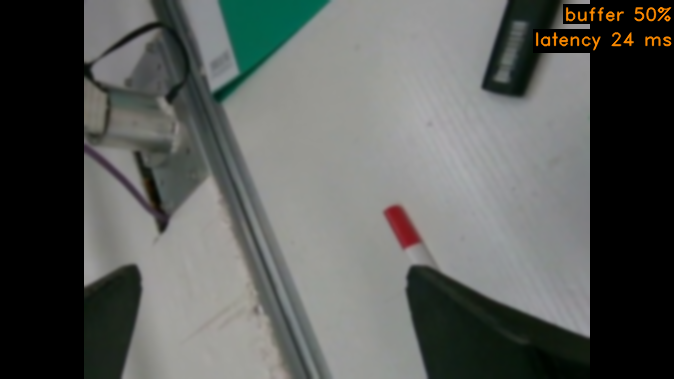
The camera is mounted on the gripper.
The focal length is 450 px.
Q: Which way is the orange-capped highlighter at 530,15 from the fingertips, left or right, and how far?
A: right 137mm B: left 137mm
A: A
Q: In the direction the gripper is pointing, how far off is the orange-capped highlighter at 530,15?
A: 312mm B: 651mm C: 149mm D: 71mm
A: C
